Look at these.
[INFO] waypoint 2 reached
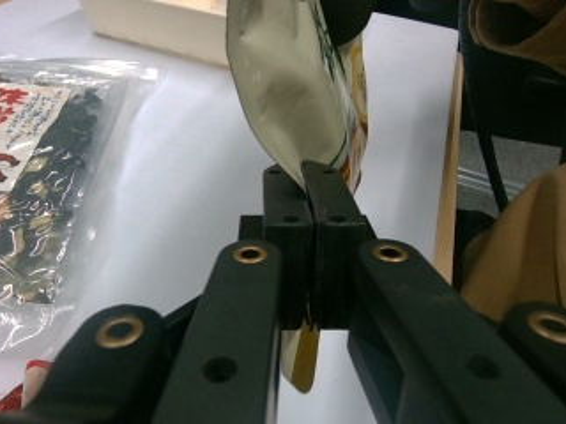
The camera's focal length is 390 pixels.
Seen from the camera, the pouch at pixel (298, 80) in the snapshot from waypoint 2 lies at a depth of 4 inches.
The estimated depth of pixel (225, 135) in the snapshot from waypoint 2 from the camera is 11 inches.
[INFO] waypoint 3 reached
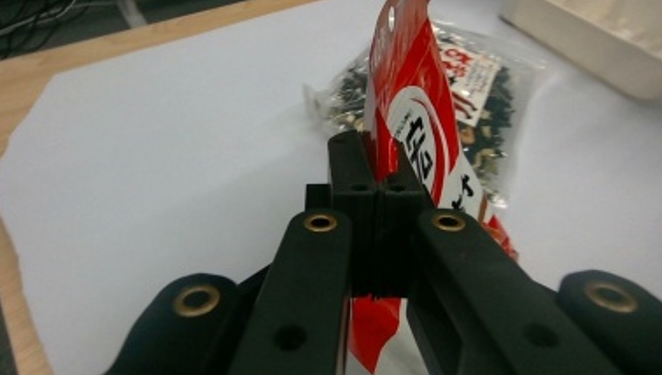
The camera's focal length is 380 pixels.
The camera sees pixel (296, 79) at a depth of 15 inches.
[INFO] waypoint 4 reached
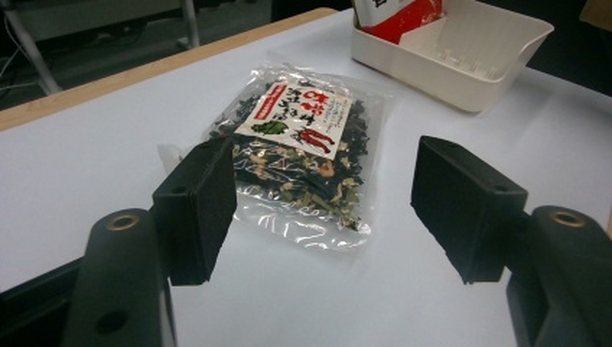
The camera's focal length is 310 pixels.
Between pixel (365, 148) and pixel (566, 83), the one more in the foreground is pixel (365, 148).
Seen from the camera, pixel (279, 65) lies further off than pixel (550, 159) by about 3 inches.
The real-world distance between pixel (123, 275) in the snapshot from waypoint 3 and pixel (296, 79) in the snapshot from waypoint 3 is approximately 9 inches.
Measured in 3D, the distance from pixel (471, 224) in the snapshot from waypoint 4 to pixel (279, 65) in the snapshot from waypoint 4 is 16 inches.
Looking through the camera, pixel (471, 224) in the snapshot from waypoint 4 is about 3 inches away.
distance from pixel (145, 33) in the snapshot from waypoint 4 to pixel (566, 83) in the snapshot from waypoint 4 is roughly 87 inches
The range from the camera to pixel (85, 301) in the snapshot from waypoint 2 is 7 inches.
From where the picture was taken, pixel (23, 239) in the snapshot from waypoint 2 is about 7 inches away.
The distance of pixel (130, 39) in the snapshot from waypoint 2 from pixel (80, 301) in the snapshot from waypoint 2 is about 11 inches.
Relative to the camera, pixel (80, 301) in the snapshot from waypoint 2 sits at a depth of 7 inches.
